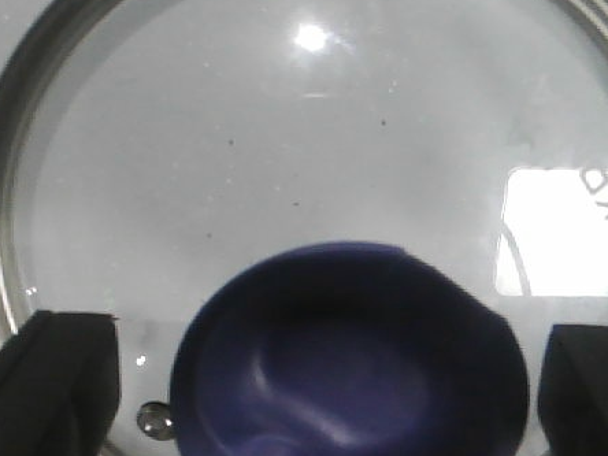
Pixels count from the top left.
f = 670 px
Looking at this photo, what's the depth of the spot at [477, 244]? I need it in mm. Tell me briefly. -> In camera coordinates, the spot at [477, 244] has a depth of 171 mm.
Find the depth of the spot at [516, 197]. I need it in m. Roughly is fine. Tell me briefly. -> In camera coordinates, the spot at [516, 197] has a depth of 0.17 m.
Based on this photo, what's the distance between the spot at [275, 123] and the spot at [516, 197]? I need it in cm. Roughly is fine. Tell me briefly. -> Going straight from the spot at [275, 123] to the spot at [516, 197] covers 6 cm.
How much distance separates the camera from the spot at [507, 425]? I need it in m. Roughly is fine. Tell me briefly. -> The camera sees the spot at [507, 425] at a depth of 0.12 m.
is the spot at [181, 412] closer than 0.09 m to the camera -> no
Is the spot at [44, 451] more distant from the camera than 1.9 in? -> yes
